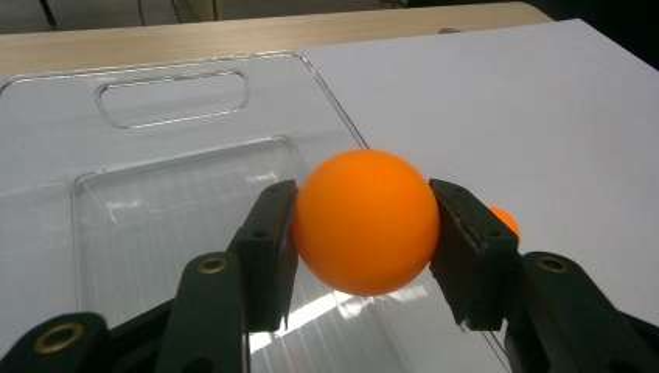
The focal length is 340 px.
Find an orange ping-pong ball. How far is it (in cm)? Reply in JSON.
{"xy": [367, 213], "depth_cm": 7.0}
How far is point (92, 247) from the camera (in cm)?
19.7
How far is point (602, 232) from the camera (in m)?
0.28
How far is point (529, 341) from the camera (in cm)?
6.4
